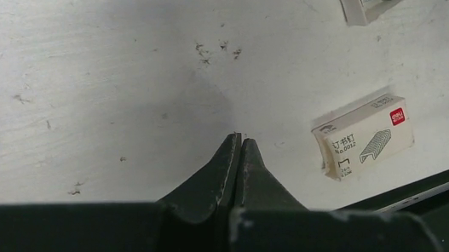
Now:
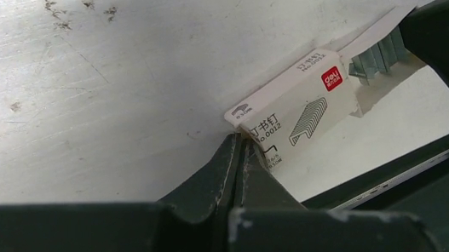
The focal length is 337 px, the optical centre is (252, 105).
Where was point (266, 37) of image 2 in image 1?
[341, 75]
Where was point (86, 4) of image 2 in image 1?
[222, 47]
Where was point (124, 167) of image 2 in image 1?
hidden
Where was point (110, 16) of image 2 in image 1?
[236, 55]
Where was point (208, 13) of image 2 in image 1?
[302, 55]
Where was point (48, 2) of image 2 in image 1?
[197, 44]
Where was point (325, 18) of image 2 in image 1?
[386, 62]
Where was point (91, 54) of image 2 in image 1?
[219, 81]
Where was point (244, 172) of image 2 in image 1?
on the gripper
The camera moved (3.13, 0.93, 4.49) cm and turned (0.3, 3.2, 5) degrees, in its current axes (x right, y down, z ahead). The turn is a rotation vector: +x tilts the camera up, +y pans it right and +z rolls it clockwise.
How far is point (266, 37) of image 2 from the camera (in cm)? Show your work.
Match in image 1: (341, 75)
Lens distortion: small
With the camera's turn undone = (341, 75) rotated by (-0.3, -3.2, -5) degrees = (318, 70)
Parallax in x = 318 - 266 = 52 px
Pixels from centre = 318 - 252 = 66 px
Depth = (focal length * move right - pixels from centre * move ahead) / parallax = (337 * 3.13 - 66 * 4.49) / 52 = (1054.81 - 296.34) / 52 = 758.47 / 52 = 14.6 cm
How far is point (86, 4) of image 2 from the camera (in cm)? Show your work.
Match in image 1: (222, 47)
Lens distortion: small
With the camera's turn undone = (222, 47) rotated by (-0.3, -3.2, -5) degrees = (198, 52)
Parallax in x = 198 - 86 = 112 px
Pixels from centre = 198 - 252 = -54 px
Depth = (focal length * move right - pixels from centre * move ahead) / parallax = (337 * 3.13 - (-54) * 4.49) / 112 = (1054.81 - (-242.46)) / 112 = 1297.27 / 112 = 11.6 cm
